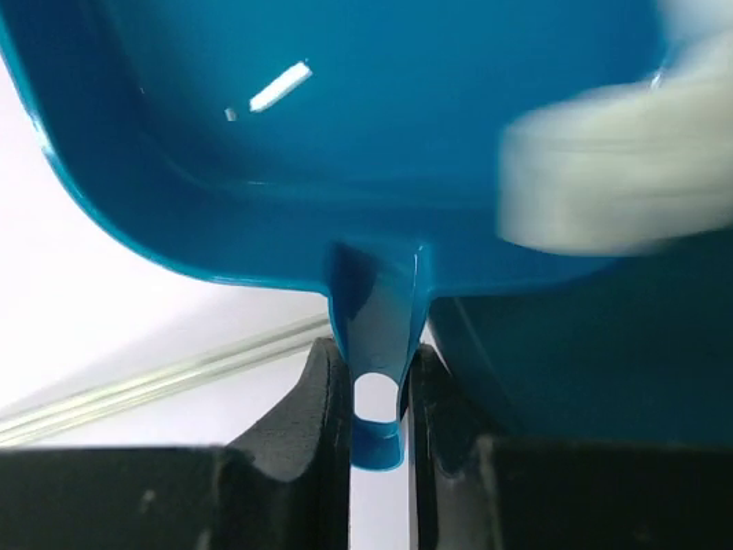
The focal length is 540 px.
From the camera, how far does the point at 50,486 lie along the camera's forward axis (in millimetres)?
33

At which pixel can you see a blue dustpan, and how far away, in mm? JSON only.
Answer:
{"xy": [366, 110], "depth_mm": 124}

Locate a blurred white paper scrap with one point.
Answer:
(641, 179)

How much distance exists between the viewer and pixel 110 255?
561mm

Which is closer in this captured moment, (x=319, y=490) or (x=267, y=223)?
(x=319, y=490)

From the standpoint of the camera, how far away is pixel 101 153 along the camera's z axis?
111 mm

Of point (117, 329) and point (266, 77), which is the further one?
point (117, 329)

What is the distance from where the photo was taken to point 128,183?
11.6 centimetres

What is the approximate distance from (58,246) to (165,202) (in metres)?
0.493

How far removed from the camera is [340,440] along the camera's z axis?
0.274ft

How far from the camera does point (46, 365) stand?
0.643 metres

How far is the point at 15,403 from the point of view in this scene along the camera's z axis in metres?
0.668

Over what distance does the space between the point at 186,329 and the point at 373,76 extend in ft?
1.953

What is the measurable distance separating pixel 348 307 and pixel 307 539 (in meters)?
0.070

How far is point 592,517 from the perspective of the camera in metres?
0.031

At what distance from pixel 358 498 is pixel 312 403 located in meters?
0.550

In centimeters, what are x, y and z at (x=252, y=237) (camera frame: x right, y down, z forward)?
(-2.5, -0.8, 12.2)

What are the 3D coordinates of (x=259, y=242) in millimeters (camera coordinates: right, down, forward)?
(-24, -7, 121)
